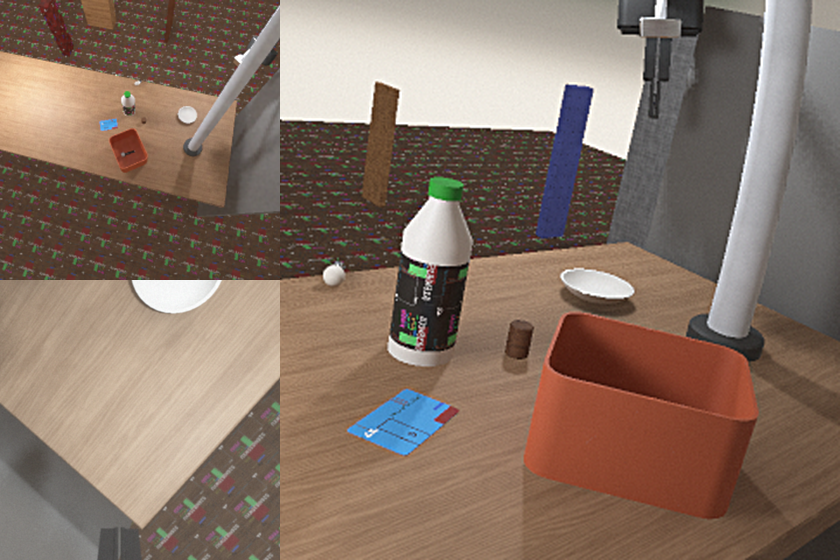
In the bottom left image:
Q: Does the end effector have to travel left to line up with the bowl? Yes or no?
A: No.
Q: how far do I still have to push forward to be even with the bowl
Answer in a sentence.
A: Counting only the direction the gripper points, the bowl is ahead of the jaw tips by 24.0 cm.
